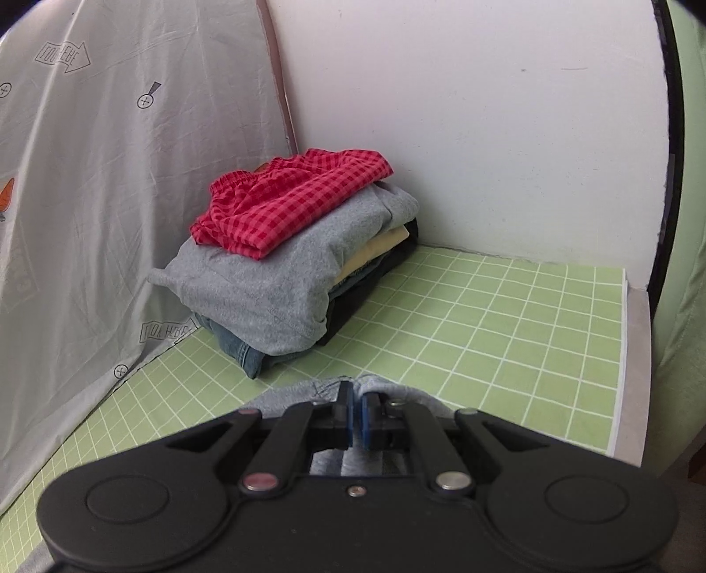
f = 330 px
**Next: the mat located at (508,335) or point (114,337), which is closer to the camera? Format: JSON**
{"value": "mat located at (508,335)"}

